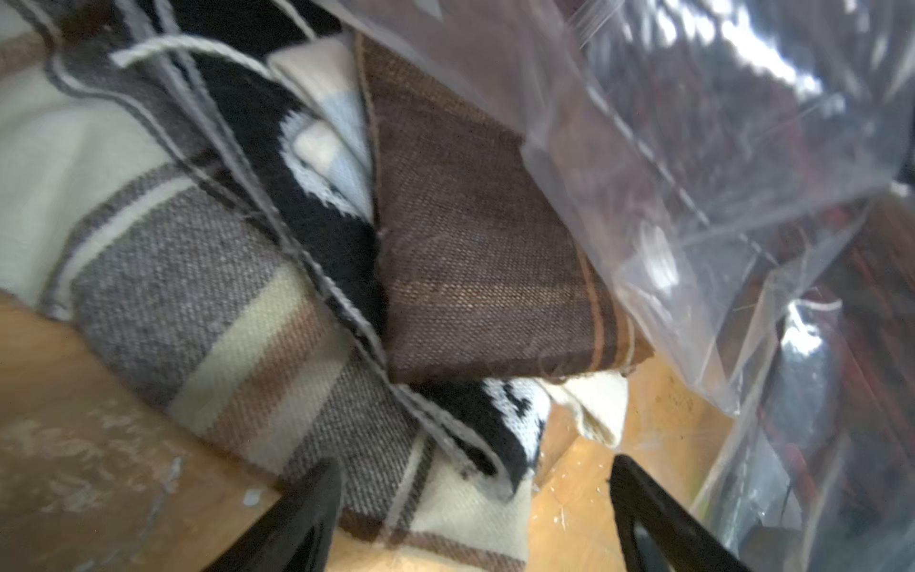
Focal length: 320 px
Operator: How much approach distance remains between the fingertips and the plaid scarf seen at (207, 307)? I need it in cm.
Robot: 3.9 cm more.
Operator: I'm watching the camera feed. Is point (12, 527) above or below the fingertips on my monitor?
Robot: Point (12, 527) appears below the fingertips in the 2D image.
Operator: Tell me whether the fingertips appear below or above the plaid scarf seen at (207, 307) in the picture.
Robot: The fingertips appear below the plaid scarf seen at (207, 307) in the picture.
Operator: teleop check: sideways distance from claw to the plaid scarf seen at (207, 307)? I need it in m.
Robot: 0.095 m to the left, roughly.
